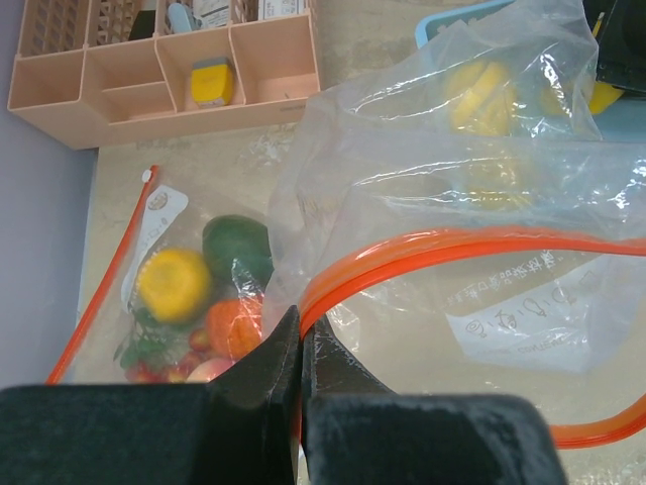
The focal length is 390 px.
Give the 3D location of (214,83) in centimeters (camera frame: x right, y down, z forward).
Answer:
(-12.3, -17.6, 42.2)

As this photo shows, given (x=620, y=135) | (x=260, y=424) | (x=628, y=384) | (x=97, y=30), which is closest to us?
(x=260, y=424)

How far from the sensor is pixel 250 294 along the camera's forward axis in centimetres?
34.2

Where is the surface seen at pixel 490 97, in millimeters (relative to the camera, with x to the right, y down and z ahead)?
(119, -109, 286)

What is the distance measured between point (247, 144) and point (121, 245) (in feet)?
0.609

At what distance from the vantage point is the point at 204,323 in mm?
359

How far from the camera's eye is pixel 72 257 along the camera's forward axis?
47.1 centimetres

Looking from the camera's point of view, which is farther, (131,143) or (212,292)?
(131,143)

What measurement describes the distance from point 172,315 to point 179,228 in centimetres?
10.9

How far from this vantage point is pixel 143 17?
448 millimetres

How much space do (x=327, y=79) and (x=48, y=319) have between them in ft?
1.391

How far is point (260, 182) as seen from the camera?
444 millimetres

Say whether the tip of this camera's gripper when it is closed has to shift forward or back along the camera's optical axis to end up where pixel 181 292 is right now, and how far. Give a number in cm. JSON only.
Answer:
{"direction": "forward", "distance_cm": 21.8}

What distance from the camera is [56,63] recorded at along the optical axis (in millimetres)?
424

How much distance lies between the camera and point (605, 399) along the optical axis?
348 millimetres

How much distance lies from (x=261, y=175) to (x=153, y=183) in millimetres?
132

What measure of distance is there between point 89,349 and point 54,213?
167mm

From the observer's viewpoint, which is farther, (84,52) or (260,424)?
(84,52)

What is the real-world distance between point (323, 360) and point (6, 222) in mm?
460

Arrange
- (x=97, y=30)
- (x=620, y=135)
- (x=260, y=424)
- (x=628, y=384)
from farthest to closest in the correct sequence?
(x=97, y=30) → (x=620, y=135) → (x=628, y=384) → (x=260, y=424)

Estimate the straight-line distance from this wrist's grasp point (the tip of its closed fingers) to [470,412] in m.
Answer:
0.119

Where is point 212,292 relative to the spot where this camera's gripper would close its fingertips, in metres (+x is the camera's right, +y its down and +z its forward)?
(-0.099, 0.018, 0.216)

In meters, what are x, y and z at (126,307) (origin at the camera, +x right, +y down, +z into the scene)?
(-0.215, 0.066, 0.417)

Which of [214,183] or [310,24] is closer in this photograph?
[310,24]

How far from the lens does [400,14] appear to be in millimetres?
471

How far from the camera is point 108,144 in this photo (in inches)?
19.03

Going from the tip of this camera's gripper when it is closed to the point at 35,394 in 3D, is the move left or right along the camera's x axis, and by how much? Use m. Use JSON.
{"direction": "left", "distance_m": 0.016}
